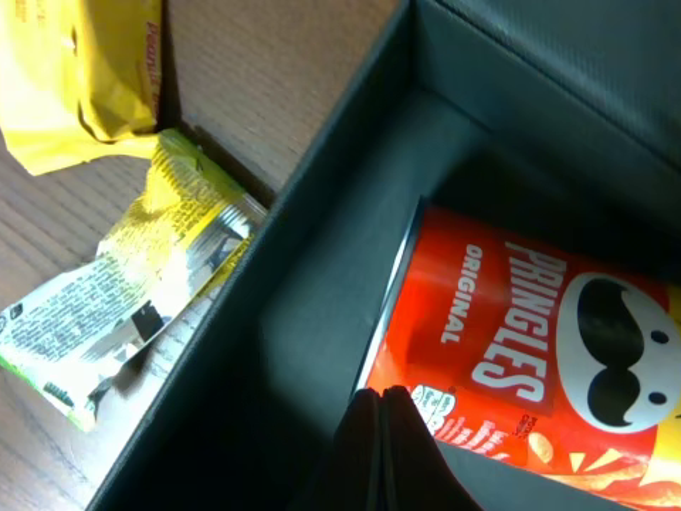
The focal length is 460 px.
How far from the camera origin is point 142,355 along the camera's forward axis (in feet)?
0.668

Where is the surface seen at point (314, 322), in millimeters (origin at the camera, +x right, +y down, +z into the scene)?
(-10, 27, 187)

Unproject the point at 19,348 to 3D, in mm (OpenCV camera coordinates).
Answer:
(-117, 34, 176)

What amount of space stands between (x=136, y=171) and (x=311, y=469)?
143 millimetres

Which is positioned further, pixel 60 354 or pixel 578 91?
pixel 60 354

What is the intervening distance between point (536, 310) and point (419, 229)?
0.115ft

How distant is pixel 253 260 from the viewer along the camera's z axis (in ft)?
0.379

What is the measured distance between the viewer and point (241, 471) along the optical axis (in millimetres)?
202

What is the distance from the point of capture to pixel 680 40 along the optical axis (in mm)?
85

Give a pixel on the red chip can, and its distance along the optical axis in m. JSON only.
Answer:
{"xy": [563, 382], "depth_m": 0.105}

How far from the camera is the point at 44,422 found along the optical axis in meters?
0.218

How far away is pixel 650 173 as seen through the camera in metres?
0.097

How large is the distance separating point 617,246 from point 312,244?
114 mm

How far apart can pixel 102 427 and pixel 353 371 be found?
0.389 ft

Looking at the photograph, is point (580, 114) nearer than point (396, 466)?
No

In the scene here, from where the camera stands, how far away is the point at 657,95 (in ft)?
0.271

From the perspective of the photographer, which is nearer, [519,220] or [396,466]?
[396,466]

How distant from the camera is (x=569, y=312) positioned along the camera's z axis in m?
0.108
